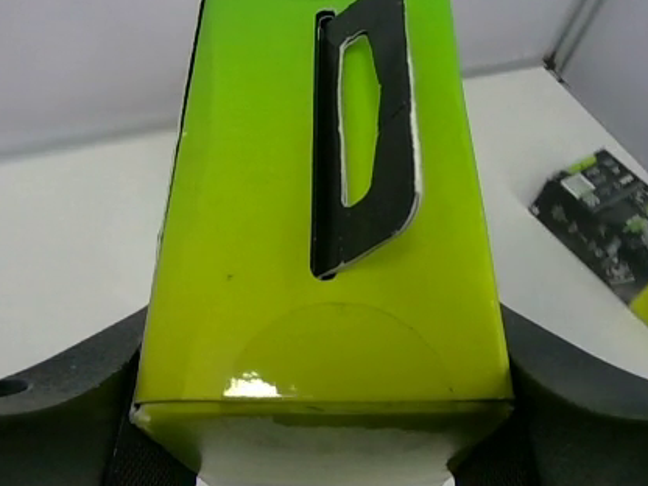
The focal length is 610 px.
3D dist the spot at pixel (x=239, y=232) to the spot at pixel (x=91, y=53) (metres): 0.541
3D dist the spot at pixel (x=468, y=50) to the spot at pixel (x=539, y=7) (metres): 0.114
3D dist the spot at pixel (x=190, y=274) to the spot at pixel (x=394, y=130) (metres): 0.039
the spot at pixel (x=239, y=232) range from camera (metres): 0.095
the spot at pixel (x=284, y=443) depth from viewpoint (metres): 0.098
